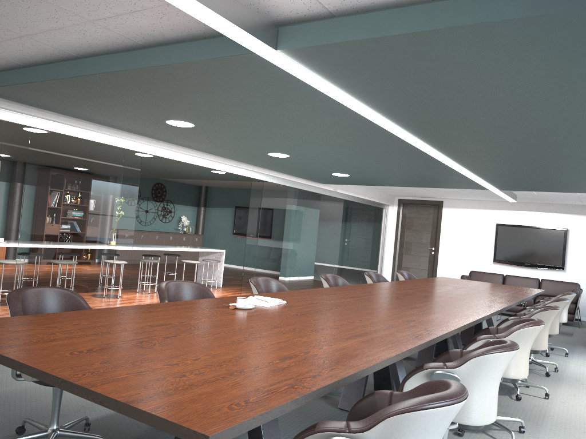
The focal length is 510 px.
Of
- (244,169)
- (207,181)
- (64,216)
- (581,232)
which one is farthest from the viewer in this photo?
(207,181)

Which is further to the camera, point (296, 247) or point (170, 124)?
point (296, 247)

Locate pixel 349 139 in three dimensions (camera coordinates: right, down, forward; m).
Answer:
(0.50, -0.71, 4.53)

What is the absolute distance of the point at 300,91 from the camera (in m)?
3.11

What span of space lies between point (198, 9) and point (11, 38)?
177 cm

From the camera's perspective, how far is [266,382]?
61.1 inches

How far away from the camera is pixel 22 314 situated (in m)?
2.38

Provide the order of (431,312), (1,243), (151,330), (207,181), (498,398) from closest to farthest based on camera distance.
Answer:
(151,330) → (431,312) → (498,398) → (1,243) → (207,181)

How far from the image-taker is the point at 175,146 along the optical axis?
587 cm

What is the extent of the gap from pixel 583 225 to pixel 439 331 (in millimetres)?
8473

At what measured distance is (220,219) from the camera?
1454 cm

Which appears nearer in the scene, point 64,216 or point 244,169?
point 64,216

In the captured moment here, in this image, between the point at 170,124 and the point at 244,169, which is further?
the point at 244,169

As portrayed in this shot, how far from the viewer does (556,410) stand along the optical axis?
3.88m

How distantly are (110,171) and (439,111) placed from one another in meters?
3.46

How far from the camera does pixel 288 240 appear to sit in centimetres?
822

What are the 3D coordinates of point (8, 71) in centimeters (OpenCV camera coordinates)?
(-209, -109, 373)

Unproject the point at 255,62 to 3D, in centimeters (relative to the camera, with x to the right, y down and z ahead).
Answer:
(-20, -82, 264)

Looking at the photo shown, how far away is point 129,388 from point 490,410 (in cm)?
163

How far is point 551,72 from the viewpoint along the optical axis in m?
2.39

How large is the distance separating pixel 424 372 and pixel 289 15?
1764 millimetres

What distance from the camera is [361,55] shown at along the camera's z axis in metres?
2.40

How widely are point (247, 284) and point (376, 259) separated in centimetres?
469
